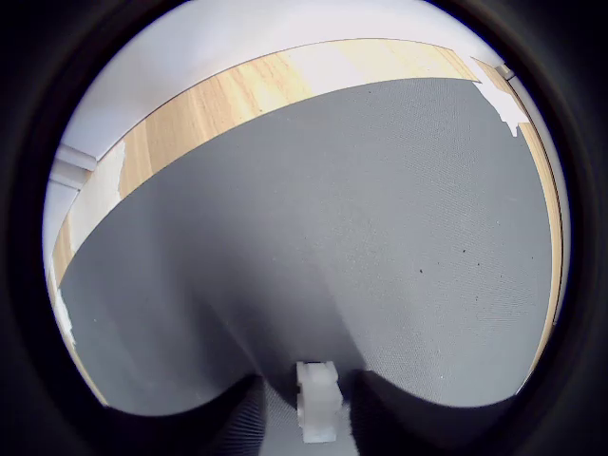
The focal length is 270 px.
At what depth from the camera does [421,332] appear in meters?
0.081

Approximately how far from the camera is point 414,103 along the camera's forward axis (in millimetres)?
86

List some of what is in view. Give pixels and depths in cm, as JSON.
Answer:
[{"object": "white terminal", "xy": [319, 401], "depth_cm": 5.6}]

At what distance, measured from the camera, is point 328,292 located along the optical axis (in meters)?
0.080

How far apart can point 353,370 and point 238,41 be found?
0.124m

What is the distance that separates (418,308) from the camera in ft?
0.266

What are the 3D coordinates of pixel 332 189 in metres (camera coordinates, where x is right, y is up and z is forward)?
(0.008, 0.014, 0.081)

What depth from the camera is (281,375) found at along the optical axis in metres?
0.077

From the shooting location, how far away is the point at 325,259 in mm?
80

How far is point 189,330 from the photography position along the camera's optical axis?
2.98 inches

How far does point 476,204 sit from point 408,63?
73 mm

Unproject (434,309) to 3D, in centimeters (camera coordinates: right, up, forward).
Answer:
(4.5, -2.6, 8.1)

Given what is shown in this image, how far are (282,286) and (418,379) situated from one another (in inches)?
2.61

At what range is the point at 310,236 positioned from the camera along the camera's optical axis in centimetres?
8.0

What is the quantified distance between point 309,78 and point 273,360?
10.0 centimetres
